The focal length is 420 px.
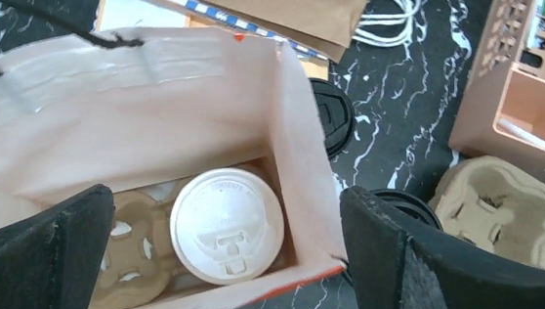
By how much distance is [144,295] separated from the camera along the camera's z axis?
379mm

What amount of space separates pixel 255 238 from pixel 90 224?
0.205 meters

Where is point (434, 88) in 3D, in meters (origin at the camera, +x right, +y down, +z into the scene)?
(0.181, -0.074, 0.487)

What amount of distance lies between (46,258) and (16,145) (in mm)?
189

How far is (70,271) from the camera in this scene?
11.3 cm

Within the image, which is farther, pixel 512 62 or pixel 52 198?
pixel 512 62

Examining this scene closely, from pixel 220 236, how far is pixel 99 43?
6.77 inches

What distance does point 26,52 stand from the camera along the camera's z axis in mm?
198

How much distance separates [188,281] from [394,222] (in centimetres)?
31.6

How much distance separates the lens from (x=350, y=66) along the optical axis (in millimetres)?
484

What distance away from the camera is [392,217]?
0.112 metres

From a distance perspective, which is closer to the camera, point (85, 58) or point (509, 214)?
point (85, 58)

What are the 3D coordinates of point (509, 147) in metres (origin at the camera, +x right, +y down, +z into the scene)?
(0.222, -0.007, 0.411)

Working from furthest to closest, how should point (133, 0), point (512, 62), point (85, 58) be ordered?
point (133, 0) > point (512, 62) > point (85, 58)

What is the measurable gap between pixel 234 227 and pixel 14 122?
0.167 meters

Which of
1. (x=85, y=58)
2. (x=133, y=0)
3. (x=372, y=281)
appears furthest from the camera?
(x=133, y=0)

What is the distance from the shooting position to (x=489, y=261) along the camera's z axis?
0.274 feet

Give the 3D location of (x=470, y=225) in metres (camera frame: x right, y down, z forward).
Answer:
(0.195, 0.070, 0.433)

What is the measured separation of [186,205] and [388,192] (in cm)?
16.4

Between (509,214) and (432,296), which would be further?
(509,214)

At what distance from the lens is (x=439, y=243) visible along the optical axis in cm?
9.4

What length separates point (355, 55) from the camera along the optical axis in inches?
19.17

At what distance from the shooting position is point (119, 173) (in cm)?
34.7
